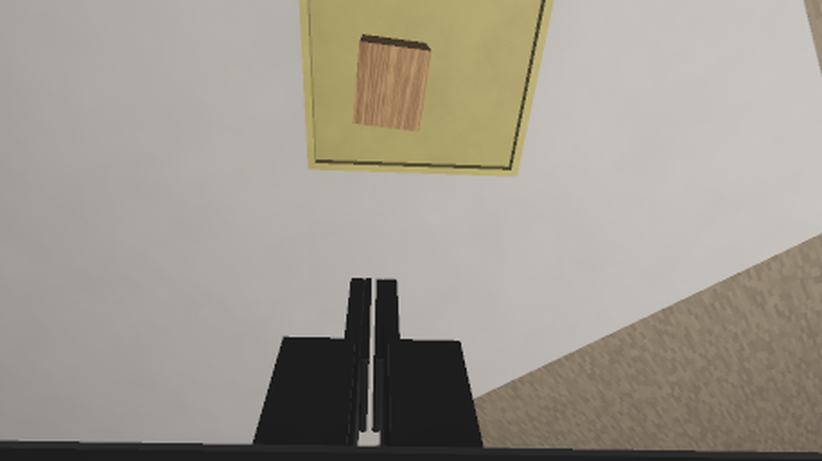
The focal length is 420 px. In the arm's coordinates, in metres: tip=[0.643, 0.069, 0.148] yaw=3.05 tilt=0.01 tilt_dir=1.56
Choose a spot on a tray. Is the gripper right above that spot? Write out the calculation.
Tray: at (435, 4)
Going straight down, the gripper lands at: (379, 102)
Gap right in the picture ≈ 0.038 m
Gap up in the picture ≈ 0.060 m
Picture right, in the arm's axes = (cos(yaw), sin(yaw)) = (cos(3.05), sin(3.05)) = (-0.996, 0.091)
Picture up, in the arm's axes = (-sin(yaw), cos(yaw)) = (-0.091, -0.996)
Move = gap right × picture right + gap up × picture up = 0.038 × (-0.996, 0.091) + 0.060 × (-0.091, -0.996) = (-0.043, -0.056) m
New position = tip + move = (0.643, 0.069) + (-0.043, -0.056) = (0.600, 0.013) m
Length of the move = √((-0.043)² + (-0.056)²) = 0.071 m
Lined up (within 0.02 m)? 0.071 ≥ 0.02, so no
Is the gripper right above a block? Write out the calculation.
Block: at (390, 83)
Going straight down, the gripper lands at: (379, 102)
Gap right in the picture ≈ 0.007 m
Gap up in the picture ≈ 0.013 m
Picture right, in the arm's axes = (cos(yaw), sin(yaw)) = (cos(3.05), sin(3.05)) = (-0.996, 0.091)
Picture up, in the arm's axes = (-sin(yaw), cos(yaw)) = (-0.091, -0.996)
Move = gap right × picture right + gap up × picture up = 0.007 × (-0.996, 0.091) + 0.013 × (-0.091, -0.996) = (-0.008, -0.012) m
New position = tip + move = (0.643, 0.069) + (-0.008, -0.012) = (0.635, 0.057) m
Length of the move = √((-0.008)² + (-0.012)²) = 0.014 m
Lined up (within 0.02 m)? 0.014 < 0.02, so yes
